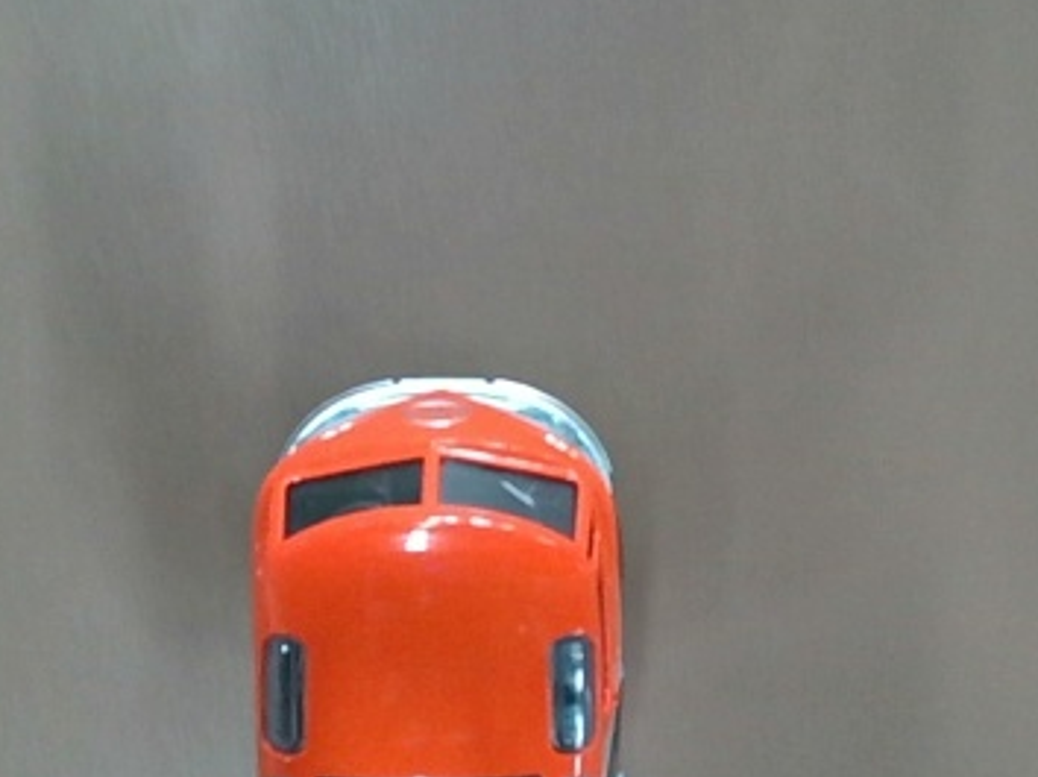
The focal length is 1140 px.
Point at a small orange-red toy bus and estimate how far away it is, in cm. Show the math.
Position in the image: (432, 514)
Edges: (259, 769), (614, 769)
Size in the image = 614 - 259 = 355 px
Real size ≈ 4.3 cm
Distance from the camera = focal length * real size / size in the image = 1140 * 4.3 / 355 = 13.8 cm
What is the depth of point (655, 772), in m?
0.189
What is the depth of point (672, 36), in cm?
17.1
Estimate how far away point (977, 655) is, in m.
0.191
